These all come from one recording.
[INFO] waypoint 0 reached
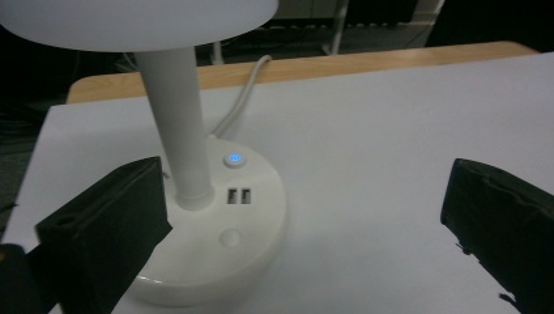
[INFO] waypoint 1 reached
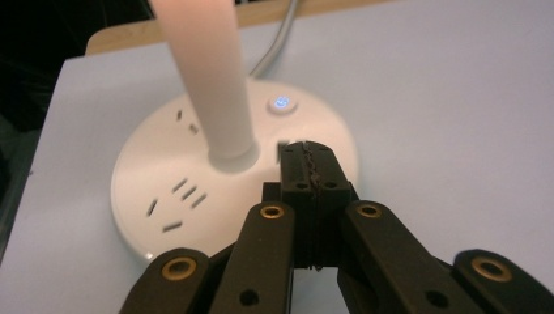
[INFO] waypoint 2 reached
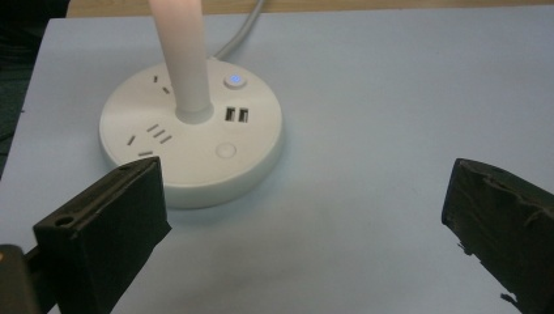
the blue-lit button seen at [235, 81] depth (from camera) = 20.5 centimetres
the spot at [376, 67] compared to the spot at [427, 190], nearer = the spot at [427, 190]
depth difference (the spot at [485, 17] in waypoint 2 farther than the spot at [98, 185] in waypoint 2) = 31.0 centimetres
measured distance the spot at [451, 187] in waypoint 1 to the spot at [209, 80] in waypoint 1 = 13.9 centimetres
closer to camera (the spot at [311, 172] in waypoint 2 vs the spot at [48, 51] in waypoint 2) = the spot at [311, 172] in waypoint 2
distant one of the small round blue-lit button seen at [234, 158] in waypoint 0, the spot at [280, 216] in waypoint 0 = the small round blue-lit button seen at [234, 158] in waypoint 0
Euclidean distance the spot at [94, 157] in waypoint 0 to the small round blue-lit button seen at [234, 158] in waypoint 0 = 12.9 centimetres
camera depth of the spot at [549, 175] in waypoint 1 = 15.6 centimetres
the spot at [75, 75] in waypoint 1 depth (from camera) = 23.5 centimetres
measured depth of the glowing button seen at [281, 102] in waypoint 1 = 15.5 centimetres
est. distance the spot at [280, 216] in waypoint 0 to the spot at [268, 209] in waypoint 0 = 0.9 centimetres
